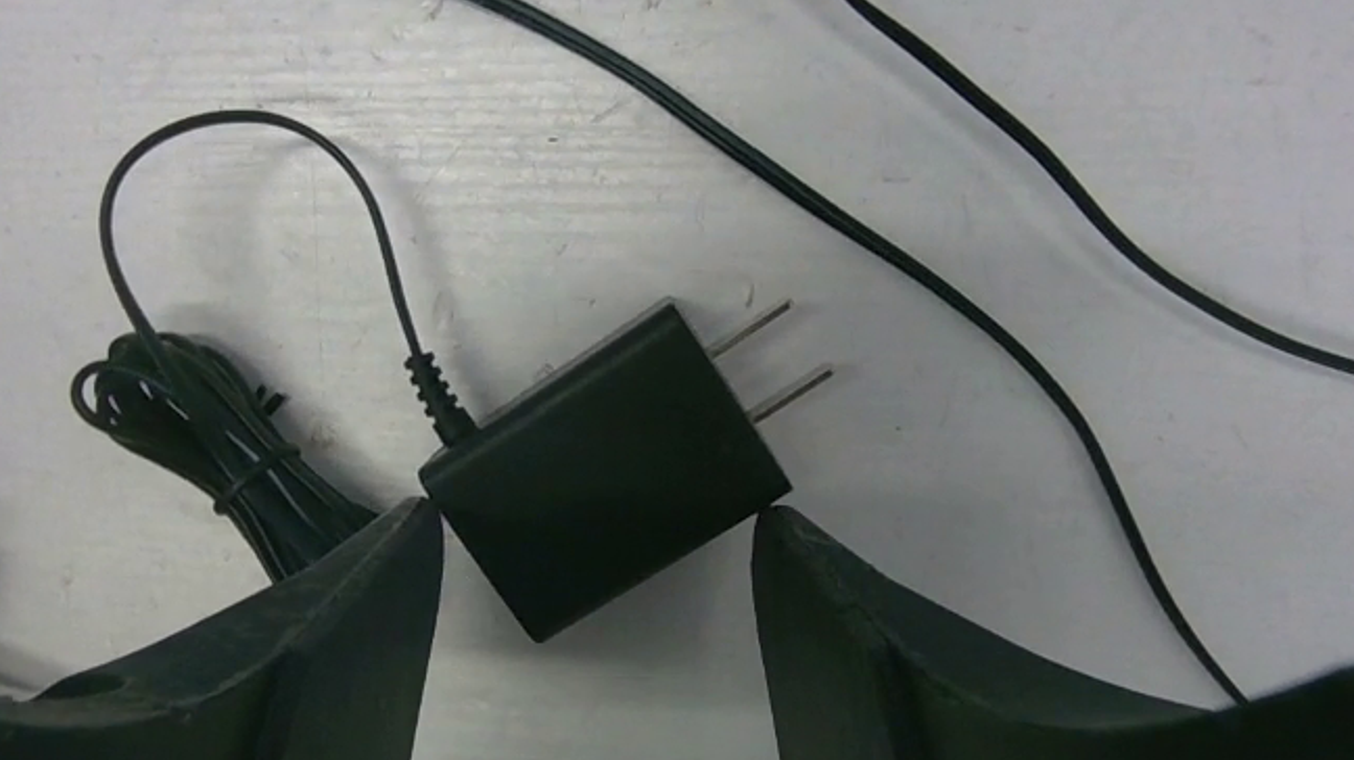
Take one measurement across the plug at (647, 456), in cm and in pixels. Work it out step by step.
Actual size ≈ 3.5 cm
Opposite edges: (581, 356), (705, 543)
Size in the image = sqrt((705 - 581)^2 + (543 - 356)^2) = 224 px
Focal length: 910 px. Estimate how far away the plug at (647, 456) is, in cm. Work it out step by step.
Depth = focal length * actual size / size in the image = 910 * 3.5 / 224 = 14.2 cm
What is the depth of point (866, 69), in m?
0.151
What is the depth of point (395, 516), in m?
0.134
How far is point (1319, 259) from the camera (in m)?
0.153
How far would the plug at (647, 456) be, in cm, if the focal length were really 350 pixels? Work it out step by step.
Depth = focal length * actual size / size in the image = 350 * 3.5 / 224 = 5.5 cm
